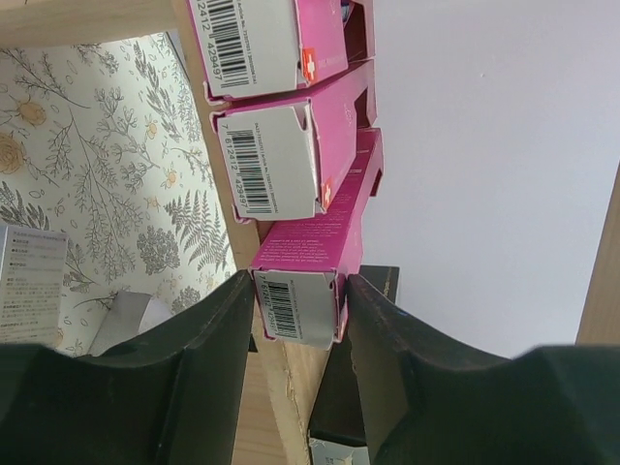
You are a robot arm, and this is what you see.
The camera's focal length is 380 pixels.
What's the camera depth reading for the pink box at pixel [308, 247]? Roughly is fine. -> 5 inches
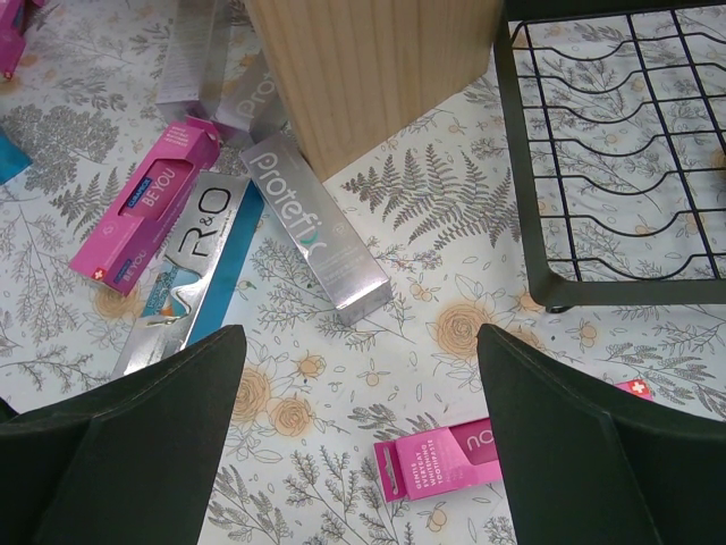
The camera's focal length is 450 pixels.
What's the camera depth reading for the pink toothpaste box at pixel [437, 460]? Roughly is fine. -> 11 inches
